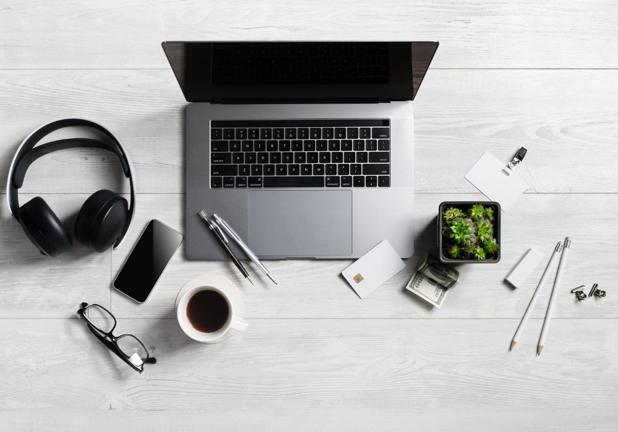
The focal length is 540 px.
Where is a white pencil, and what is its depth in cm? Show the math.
Location: (554, 296)
Edges: (537, 354), (568, 238)
Span in pixels = √((568 - 537)² + (354 - 238)²) = 120 px
Real span ≈ 18.6 cm
Depth = focal length × real span / span in pixels = 540 × 18.6 / 120 = 83.7 cm
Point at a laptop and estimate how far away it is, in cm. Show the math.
Location: (301, 145)
Edges: (186, 136), (412, 154)
Span in pixels = √((412 - 186)² + (154 - 136)²) = 227 px
Real span ≈ 34.8 cm
Depth = focal length × real span / span in pixels = 540 × 34.8 / 227 = 82.8 cm
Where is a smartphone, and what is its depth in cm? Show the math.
Location: (148, 260)
Edges: (126, 295), (168, 226)
Span in pixels = √((168 - 126)² + (295 - 226)²) = 81 px
Real span ≈ 12.5 cm
Depth = focal length × real span / span in pixels = 540 × 12.5 / 81 = 83.3 cm
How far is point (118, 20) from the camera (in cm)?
86.3
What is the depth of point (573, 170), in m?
0.847
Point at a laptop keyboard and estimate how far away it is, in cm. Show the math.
Location: (300, 153)
Edges: (210, 154), (389, 153)
Span in pixels = √((389 - 210)² + (154 - 153)²) = 179 px
Real span ≈ 27.5 cm
Depth = focal length × real span / span in pixels = 540 × 27.5 / 179 = 83.0 cm
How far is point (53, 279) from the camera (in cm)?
84.2
